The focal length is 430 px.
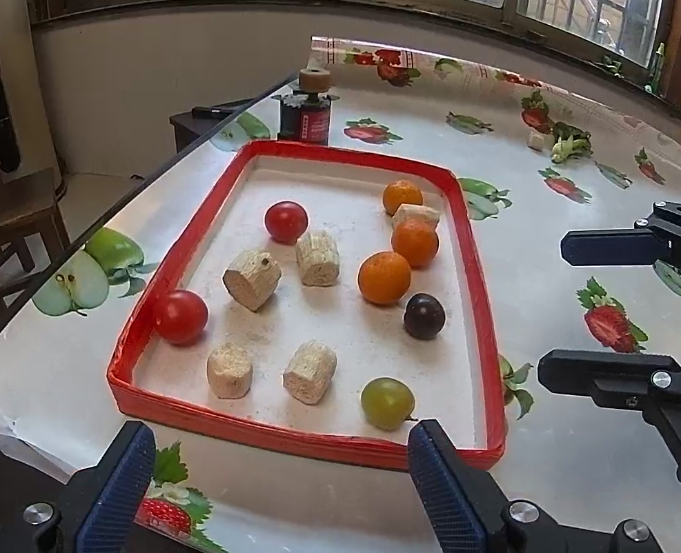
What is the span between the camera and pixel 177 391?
21.4cm

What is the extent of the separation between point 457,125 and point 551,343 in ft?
1.412

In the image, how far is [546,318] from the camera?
30.4cm

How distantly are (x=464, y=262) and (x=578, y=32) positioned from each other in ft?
5.167

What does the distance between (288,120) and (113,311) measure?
0.296 metres

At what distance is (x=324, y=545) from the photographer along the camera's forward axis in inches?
6.43

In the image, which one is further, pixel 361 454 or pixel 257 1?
pixel 257 1

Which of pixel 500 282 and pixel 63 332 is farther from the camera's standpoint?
pixel 500 282

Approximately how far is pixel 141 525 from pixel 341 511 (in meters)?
0.093

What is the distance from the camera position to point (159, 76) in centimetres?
150.7

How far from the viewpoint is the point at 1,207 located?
0.836 metres

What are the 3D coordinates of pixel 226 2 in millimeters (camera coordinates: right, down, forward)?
(-373, -1023, 1289)

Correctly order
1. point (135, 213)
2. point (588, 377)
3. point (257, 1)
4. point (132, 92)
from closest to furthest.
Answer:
point (588, 377) → point (135, 213) → point (257, 1) → point (132, 92)

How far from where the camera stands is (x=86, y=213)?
1.642 m

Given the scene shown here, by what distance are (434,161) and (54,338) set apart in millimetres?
431

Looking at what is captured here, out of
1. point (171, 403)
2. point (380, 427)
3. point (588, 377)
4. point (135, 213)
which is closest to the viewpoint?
point (588, 377)

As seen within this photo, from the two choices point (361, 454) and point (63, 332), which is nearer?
point (361, 454)

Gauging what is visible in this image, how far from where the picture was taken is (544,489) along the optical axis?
0.197m

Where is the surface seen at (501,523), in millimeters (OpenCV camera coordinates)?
(34, 48, 70)

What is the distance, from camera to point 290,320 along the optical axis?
0.266 meters

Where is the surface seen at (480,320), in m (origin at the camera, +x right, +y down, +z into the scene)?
(0.091, 0.027, 0.264)

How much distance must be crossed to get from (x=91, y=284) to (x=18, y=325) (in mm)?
60

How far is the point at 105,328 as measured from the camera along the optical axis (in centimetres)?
23.7
